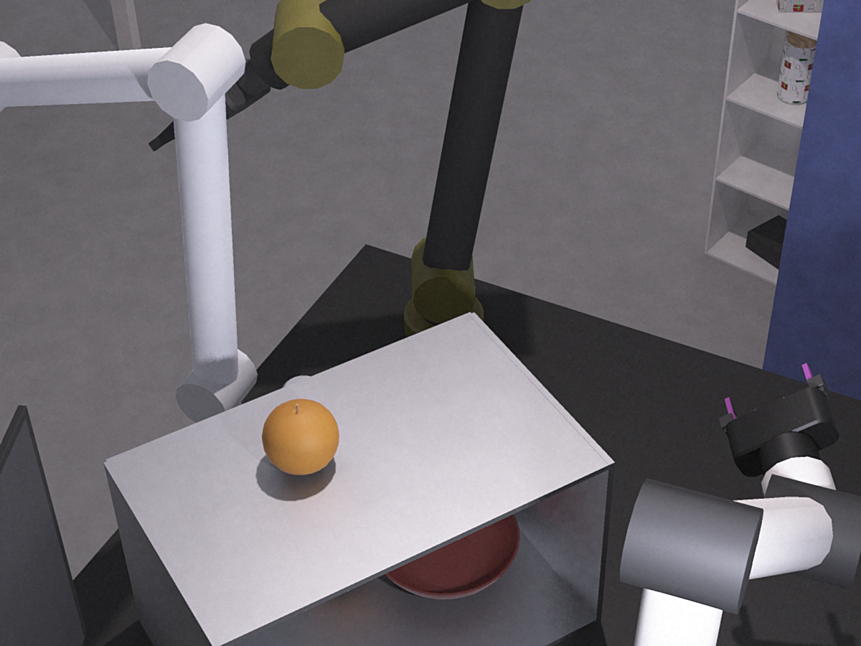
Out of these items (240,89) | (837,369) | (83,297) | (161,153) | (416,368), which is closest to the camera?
(416,368)

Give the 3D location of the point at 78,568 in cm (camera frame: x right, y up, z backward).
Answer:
(-65.8, -45.8, -292.7)

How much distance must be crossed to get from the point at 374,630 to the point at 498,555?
18.1 centimetres

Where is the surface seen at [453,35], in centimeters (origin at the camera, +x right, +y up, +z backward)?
(6.4, 79.4, -432.2)

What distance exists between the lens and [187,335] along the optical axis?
11.189 feet

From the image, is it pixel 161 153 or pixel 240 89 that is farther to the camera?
pixel 161 153

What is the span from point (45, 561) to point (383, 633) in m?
0.47

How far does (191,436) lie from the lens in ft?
5.74

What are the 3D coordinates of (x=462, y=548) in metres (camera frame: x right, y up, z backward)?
(0.040, -0.283, -1.969)

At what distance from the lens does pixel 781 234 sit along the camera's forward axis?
11.654 ft

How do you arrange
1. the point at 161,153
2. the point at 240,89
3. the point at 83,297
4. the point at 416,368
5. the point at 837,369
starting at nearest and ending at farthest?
the point at 416,368, the point at 240,89, the point at 837,369, the point at 83,297, the point at 161,153

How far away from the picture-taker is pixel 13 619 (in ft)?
4.89

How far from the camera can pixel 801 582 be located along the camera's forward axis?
1933 millimetres

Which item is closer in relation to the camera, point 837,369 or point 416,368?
point 416,368

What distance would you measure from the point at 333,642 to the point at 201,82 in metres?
0.70

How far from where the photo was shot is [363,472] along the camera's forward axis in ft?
5.59

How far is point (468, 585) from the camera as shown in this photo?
1.92m

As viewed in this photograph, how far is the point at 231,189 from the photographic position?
3.81 meters

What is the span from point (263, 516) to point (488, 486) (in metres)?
0.24

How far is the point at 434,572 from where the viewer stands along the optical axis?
1.94 m

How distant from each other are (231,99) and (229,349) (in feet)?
1.04

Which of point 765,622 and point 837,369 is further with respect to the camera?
point 837,369

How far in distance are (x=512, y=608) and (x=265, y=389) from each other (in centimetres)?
51.9
